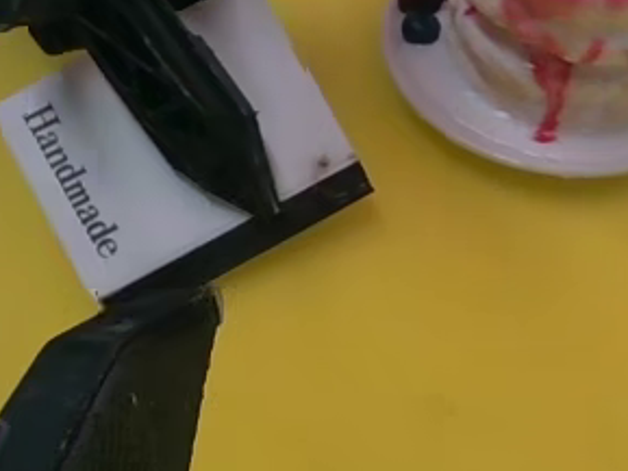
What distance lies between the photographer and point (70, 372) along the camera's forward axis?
77mm

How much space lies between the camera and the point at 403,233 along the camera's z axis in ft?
0.866

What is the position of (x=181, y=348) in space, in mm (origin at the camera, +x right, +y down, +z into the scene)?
(-14, 12, 95)

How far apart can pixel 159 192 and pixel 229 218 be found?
2.1cm

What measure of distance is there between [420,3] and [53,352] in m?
0.238

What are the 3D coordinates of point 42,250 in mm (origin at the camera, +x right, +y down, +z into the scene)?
(-79, 5, 262)

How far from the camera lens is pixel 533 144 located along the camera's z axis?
26.7cm

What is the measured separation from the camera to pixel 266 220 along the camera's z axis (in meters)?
0.244

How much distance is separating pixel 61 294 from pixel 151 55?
0.076 m

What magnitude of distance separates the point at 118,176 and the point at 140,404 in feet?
0.565

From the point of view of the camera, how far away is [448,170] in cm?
27.8

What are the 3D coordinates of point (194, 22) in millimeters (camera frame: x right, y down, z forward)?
(-34, -62, 255)

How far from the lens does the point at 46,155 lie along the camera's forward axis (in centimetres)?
24.9

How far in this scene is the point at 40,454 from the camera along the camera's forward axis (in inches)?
2.67

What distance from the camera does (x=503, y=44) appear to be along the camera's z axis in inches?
10.26

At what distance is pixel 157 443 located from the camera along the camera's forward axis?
87 mm

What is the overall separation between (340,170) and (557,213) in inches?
2.95
